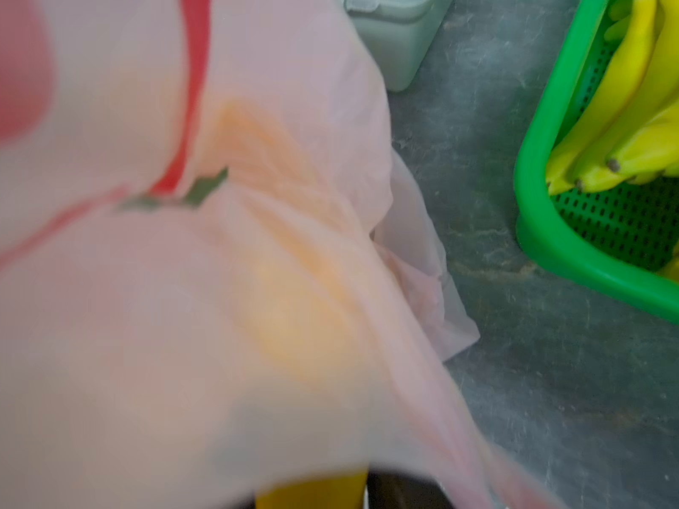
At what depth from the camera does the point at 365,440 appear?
0.066m

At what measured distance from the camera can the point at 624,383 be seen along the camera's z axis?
0.804 ft

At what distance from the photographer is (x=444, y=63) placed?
1.136 ft

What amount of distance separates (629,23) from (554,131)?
150 millimetres

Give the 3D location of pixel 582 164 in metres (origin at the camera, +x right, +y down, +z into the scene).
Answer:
(0.173, -0.061, 0.226)

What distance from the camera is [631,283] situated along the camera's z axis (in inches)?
6.84

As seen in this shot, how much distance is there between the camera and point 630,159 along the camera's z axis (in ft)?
0.644

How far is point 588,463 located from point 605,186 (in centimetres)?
18.6

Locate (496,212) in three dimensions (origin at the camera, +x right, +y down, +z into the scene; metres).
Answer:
(0.148, -0.038, 0.291)

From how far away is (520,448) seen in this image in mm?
238

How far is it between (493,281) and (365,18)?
0.247 meters

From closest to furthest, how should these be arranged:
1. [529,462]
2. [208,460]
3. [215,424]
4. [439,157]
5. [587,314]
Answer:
[208,460], [215,424], [529,462], [587,314], [439,157]

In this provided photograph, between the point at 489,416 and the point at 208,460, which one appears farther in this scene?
the point at 489,416

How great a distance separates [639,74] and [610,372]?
0.736ft

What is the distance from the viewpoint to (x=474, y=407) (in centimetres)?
24.7

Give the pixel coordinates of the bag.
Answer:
(127, 264)

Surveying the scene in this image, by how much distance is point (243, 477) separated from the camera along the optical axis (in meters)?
0.072

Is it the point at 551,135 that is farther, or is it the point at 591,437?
the point at 591,437
